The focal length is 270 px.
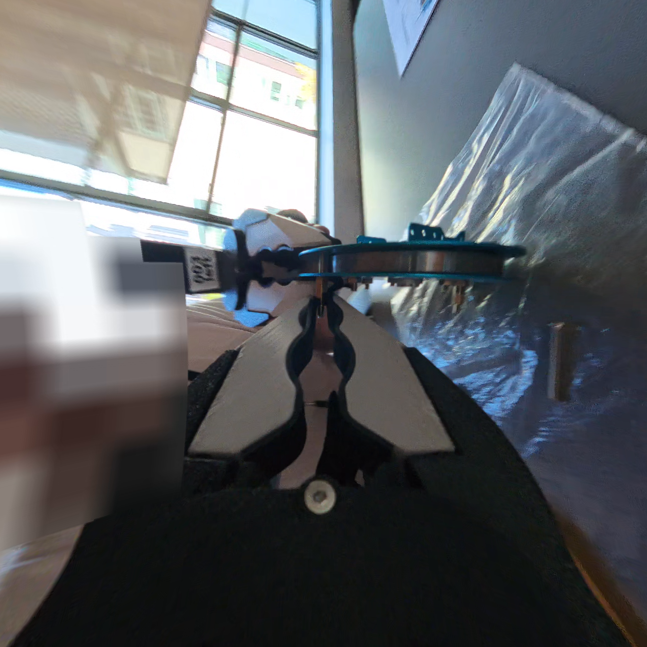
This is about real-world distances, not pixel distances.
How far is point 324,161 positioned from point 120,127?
1508mm

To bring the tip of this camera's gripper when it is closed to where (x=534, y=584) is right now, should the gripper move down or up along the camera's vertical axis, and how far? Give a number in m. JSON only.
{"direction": "down", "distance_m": 0.055}

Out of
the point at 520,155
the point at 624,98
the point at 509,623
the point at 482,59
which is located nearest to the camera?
the point at 509,623

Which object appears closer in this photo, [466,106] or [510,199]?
[510,199]

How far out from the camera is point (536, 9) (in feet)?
0.53

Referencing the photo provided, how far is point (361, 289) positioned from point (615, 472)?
0.925 ft

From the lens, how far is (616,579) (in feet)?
0.34

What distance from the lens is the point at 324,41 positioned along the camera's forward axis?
2.88 m

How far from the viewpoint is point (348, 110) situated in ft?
8.08

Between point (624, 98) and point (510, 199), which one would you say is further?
point (510, 199)

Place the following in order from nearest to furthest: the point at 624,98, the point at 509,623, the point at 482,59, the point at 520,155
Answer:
the point at 509,623 → the point at 624,98 → the point at 520,155 → the point at 482,59

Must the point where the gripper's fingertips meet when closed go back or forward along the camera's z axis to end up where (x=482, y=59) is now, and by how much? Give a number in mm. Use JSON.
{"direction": "forward", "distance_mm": 46}

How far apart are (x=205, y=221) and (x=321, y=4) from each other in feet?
11.31

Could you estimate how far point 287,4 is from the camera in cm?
315.5

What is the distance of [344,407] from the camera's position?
7.4cm

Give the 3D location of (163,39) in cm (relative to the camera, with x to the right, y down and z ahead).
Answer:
(-122.3, -217.1, 207.6)

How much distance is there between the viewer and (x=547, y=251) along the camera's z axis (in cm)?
14.2

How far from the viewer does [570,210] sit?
0.13 m

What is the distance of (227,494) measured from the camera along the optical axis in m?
0.05

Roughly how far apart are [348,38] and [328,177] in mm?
1844

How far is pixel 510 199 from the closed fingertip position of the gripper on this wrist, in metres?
0.13

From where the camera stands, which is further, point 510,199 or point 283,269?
point 283,269

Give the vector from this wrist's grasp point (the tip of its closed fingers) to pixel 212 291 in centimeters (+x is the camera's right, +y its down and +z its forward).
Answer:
(-10.5, -1.5, 10.6)

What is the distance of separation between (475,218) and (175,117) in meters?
2.47

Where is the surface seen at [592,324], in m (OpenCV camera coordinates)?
(0.119, 0.000, 0.120)

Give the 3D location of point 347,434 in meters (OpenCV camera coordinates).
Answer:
(0.006, 0.029, 0.071)

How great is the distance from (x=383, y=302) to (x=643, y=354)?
0.677ft
